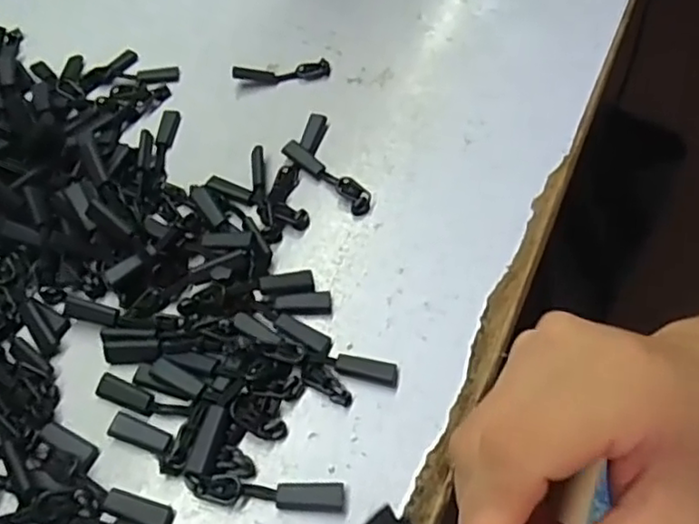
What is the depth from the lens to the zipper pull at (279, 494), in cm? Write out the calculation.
Opposite edges: (192, 490), (346, 498)
Physical size across the view ≈ 5.5 cm
Size in pixels = √((346 - 192)² + (498 - 490)²) = 154 px
Focal length ≈ 630 px
Distance from the camera = focal length · physical size / size in pixels = 630 · 5.5 / 154 = 22.5 cm
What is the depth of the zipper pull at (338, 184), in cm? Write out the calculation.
Opposite edges: (289, 141), (370, 211)
Physical size across the view ≈ 5.2 cm
Size in pixels = √((370 - 289)² + (211 - 141)²) = 107 px
Distance from the camera = focal length · physical size / size in pixels = 630 · 5.2 / 107 = 30.6 cm
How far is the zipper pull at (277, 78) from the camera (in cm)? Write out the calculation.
Opposite edges: (232, 78), (331, 70)
Physical size across the view ≈ 5.5 cm
Size in pixels = √((331 - 232)² + (78 - 70)²) = 99 px
Distance from the camera = focal length · physical size / size in pixels = 630 · 5.5 / 99 = 35.0 cm
